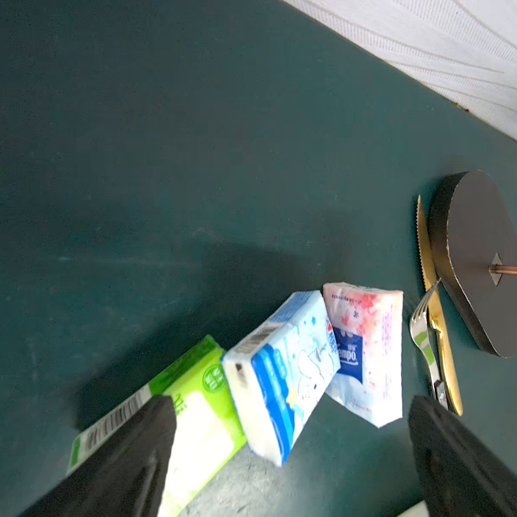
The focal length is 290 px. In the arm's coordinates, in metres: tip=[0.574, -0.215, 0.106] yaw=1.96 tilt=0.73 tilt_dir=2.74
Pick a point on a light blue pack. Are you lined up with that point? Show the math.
Light blue pack: pixel (282, 372)
Where the gripper would land if lowered vertically: (247, 375)
Error right in the picture ≈ 0.017 m
Error up in the picture ≈ -0.003 m
Picture right, in the arm's axes = (cos(yaw), sin(yaw)) = (cos(1.96), sin(1.96)) = (-0.379, 0.925)
Picture up, in the arm's axes = (-sin(yaw), cos(yaw)) = (-0.925, -0.379)
Move = error right × picture right + error up × picture up = 0.017 × (-0.379, 0.925) + (-0.003) × (-0.925, -0.379) = (-0.004, 0.017) m
New position = tip + move = (0.574, -0.215) + (-0.004, 0.017) = (0.570, -0.198) m
Distance to move = √((-0.004)² + 0.017²) = 0.017 m
Lined up (within 0.02 m)? 0.017 < 0.02, so yes
